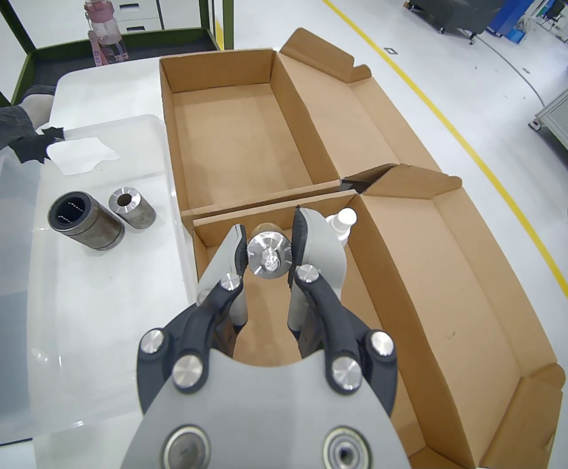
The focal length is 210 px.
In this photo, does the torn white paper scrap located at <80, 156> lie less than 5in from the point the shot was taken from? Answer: no
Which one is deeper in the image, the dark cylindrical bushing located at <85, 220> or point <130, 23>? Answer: Of point <130, 23> and the dark cylindrical bushing located at <85, 220>, the one farther from the camera is point <130, 23>.
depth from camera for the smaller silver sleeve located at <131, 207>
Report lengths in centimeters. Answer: The smaller silver sleeve located at <131, 207> lies at roughly 25.7cm from the camera.
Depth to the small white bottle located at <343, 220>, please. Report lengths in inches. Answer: The small white bottle located at <343, 220> lies at roughly 6.9in from the camera.
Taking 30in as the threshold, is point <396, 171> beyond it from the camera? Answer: no
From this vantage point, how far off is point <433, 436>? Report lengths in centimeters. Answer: Point <433, 436> is at a depth of 21.3cm.
